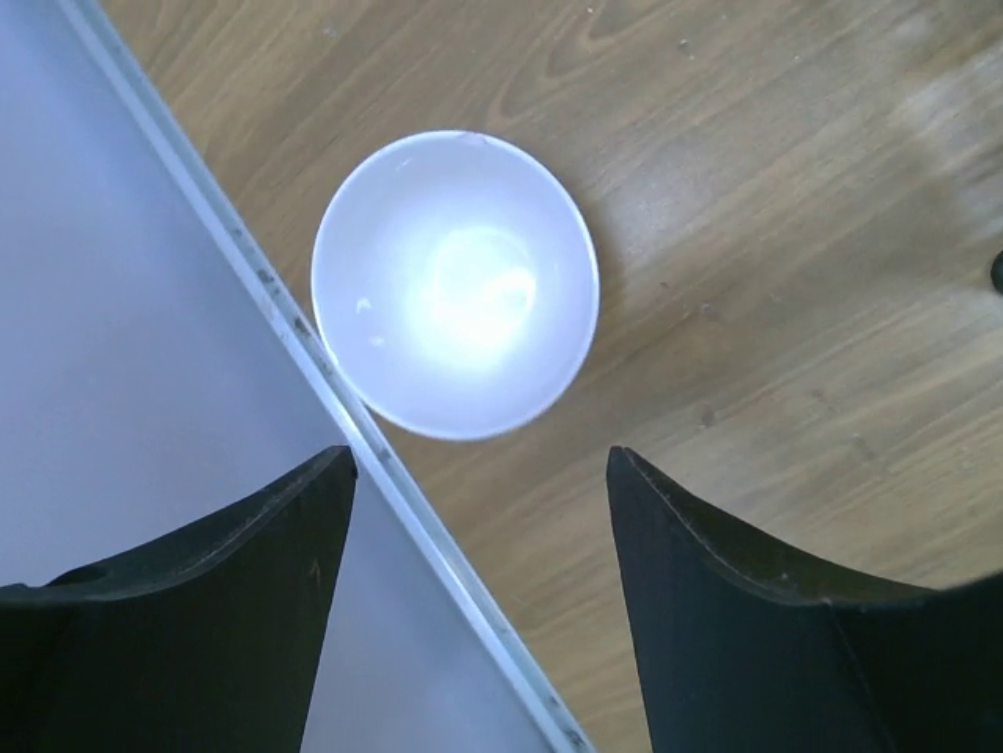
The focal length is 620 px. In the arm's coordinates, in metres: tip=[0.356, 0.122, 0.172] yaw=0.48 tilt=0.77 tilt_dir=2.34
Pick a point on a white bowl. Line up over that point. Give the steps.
White bowl: at (455, 275)
Where the gripper would land: (551, 402)
Offset right in the picture ~ -0.056 m
Offset up in the picture ~ 0.049 m
Picture right, in the arm's axes = (cos(yaw), sin(yaw)) = (cos(0.48), sin(0.48)) = (0.887, 0.462)
Picture up, in the arm's axes = (-sin(yaw), cos(yaw)) = (-0.462, 0.887)
Move = offset right * picture right + offset up * picture up = -0.056 * (0.887, 0.462) + 0.049 * (-0.462, 0.887) = (-0.072, 0.018) m
New position = tip + move = (0.356, 0.122) + (-0.072, 0.018) = (0.284, 0.140) m
Distance to move = sqrt((-0.072)**2 + 0.018**2) = 0.074 m
Lined up already (within 0.02 m)? 0.074 >= 0.02, so no
